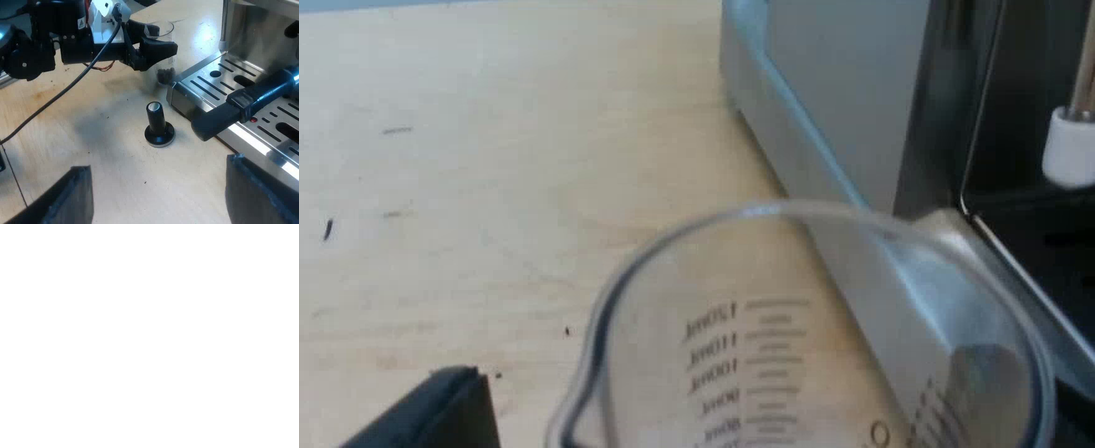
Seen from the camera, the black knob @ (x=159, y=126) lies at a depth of 17.6 inches.
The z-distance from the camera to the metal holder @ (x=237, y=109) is 11.0 inches.
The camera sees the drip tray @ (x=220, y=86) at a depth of 18.0 inches.
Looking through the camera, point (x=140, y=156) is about 18.0 inches away.
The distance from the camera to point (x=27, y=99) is 23.7 inches.
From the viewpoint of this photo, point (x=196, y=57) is 24.3 inches away.
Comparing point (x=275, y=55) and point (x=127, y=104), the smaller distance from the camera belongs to point (x=275, y=55).
